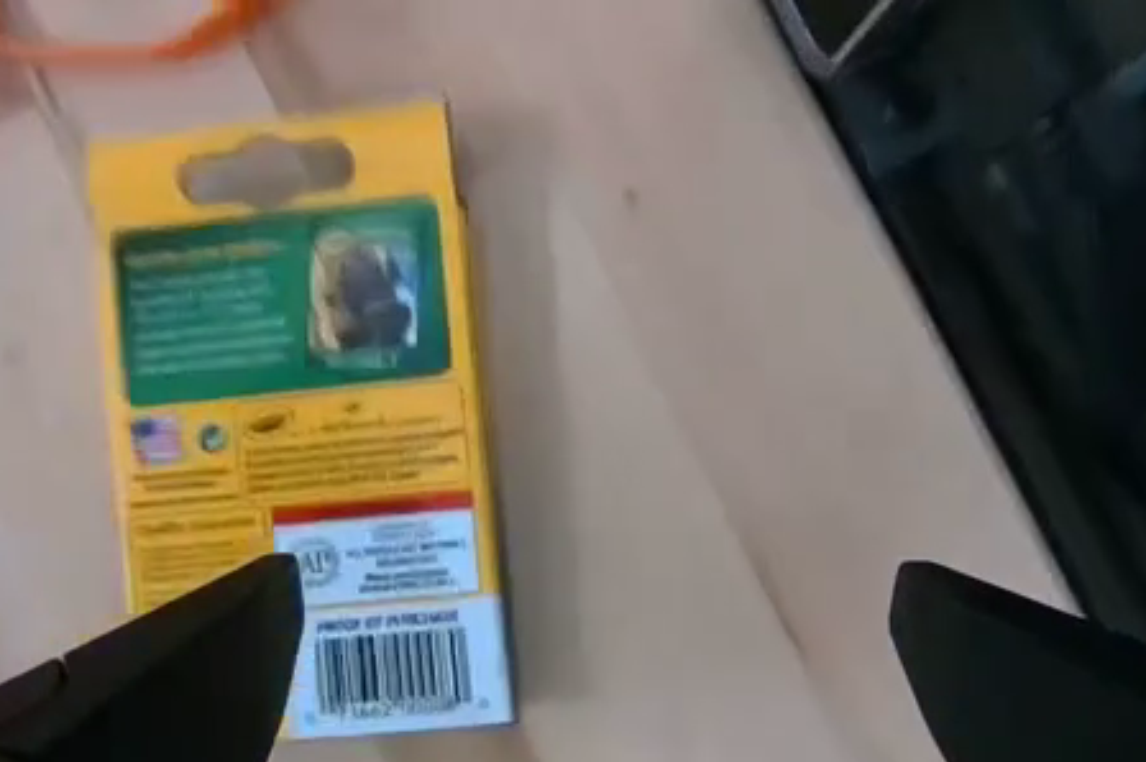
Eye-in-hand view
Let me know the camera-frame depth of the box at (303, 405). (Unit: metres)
0.155
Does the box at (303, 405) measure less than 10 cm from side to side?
yes
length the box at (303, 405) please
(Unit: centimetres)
11.4
